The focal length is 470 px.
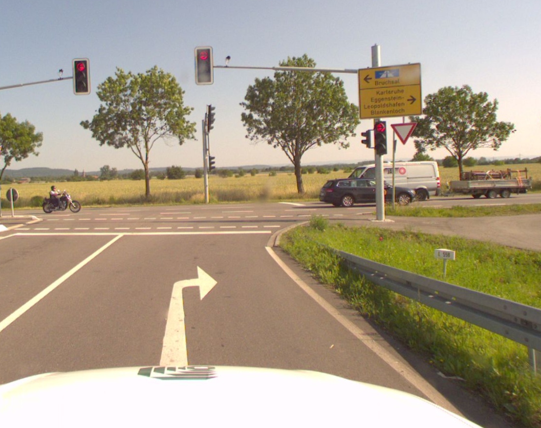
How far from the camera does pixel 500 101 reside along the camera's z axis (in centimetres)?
4756

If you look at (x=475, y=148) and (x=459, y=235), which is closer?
(x=459, y=235)

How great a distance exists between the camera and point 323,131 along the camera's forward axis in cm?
4193

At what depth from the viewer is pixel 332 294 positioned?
665 cm

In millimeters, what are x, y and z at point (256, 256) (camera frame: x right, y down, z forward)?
(-367, 837, 9735)

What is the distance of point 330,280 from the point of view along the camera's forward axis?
742 cm

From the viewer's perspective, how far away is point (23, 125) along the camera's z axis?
4086cm

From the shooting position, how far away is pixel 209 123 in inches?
1133

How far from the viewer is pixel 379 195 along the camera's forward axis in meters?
25.2

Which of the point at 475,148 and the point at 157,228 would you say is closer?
the point at 157,228

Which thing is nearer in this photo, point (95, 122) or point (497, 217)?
point (497, 217)

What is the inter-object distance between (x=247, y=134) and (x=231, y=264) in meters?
37.7

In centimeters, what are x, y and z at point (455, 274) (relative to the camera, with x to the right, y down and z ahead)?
(287, 95, 864)

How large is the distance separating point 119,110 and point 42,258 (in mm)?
33705

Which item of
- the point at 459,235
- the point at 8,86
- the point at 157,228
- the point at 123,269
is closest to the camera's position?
the point at 123,269

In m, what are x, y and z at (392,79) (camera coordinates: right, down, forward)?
(3.97, -4.58, 17.27)

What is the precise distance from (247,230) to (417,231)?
4.79 meters

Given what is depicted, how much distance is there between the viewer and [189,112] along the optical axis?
4289cm

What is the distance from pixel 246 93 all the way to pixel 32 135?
2137 cm

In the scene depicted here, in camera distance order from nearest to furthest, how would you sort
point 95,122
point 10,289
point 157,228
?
1. point 10,289
2. point 157,228
3. point 95,122

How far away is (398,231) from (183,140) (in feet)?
107

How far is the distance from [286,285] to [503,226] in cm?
1184

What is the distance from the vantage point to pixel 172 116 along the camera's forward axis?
38957mm
